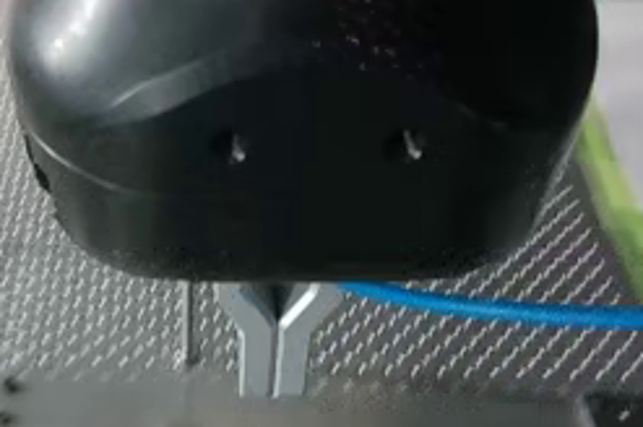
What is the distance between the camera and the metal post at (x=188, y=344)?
58.0cm, roughly.
